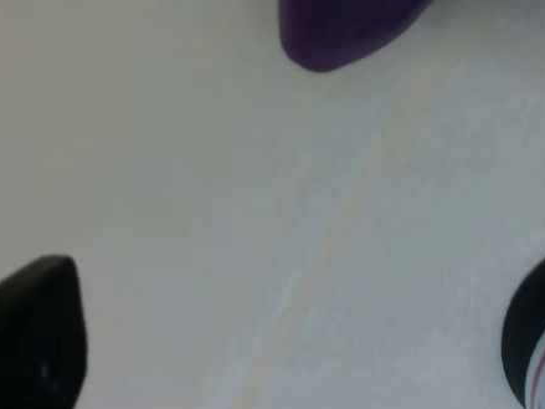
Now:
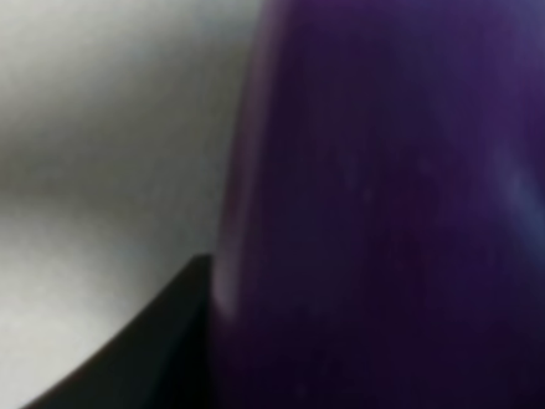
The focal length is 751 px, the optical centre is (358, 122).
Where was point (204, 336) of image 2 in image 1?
on the gripper
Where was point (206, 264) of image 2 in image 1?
on the gripper
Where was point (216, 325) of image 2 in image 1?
on the gripper
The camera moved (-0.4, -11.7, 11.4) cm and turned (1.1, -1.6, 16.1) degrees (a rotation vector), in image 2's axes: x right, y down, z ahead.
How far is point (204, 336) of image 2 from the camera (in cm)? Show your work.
Same point in image 1: it moves with the camera, so can't triangulate
Estimated depth ≈ 9.6 cm
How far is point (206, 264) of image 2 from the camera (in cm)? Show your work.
Same point in image 1: it moves with the camera, so can't triangulate
Estimated depth ≈ 11.6 cm
